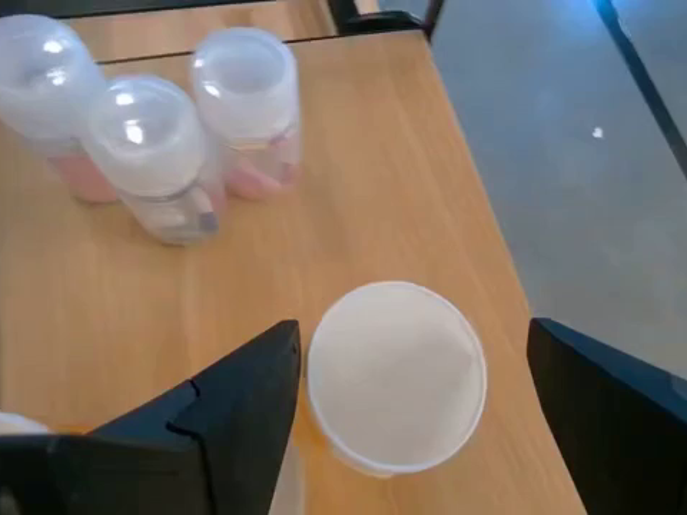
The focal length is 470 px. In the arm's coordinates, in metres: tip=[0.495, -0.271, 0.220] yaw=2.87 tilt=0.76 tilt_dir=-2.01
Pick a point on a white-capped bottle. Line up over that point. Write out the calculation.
White-capped bottle: at (32, 73)
Where the gripper would land: (376, 381)
Gap right in the image ~ -0.109 m
Gap up in the image ~ 0.074 m
Image right, in the arm's axes = (cos(yaw), sin(yaw)) = (cos(2.87), sin(2.87)) = (-0.963, 0.268)
Image up, in the arm's axes = (-sin(yaw), cos(yaw)) = (-0.268, -0.963)
Move = gap right * image right + gap up * image up = -0.109 * (-0.963, 0.268) + 0.074 * (-0.268, -0.963) = (0.085, -0.100) m
Target = tip + move = (0.495, -0.271) + (0.085, -0.100) = (0.580, -0.371) m
Length of the move = sqrt(0.085**2 + (-0.100)**2) = 0.131 m
Lined up before moving (within 0.02 m)? 0.131 >= 0.02, so no
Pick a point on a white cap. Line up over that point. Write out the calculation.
White cap: at (245, 69)
Where the gripper would land: (376, 381)
Gap right in the image ~ -0.051 m
Gap up in the image ~ 0.085 m
Image right, in the arm's axes = (cos(yaw), sin(yaw)) = (cos(2.87), sin(2.87)) = (-0.963, 0.268)
Image up, in the arm's axes = (-sin(yaw), cos(yaw)) = (-0.268, -0.963)
Move = gap right * image right + gap up * image up = -0.051 * (-0.963, 0.268) + 0.085 * (-0.268, -0.963) = (0.026, -0.096) m
Target = tip + move = (0.495, -0.271) + (0.026, -0.096) = (0.521, -0.367) m
Length of the move = sqrt(0.026**2 + (-0.096)**2) = 0.099 m
Lined up before moving (within 0.02 m)? 0.099 >= 0.02, so no
